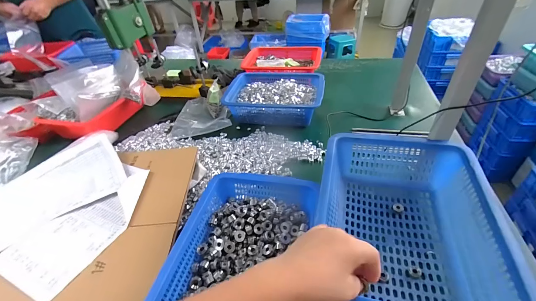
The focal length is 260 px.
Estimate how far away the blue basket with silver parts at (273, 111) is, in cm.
88.9
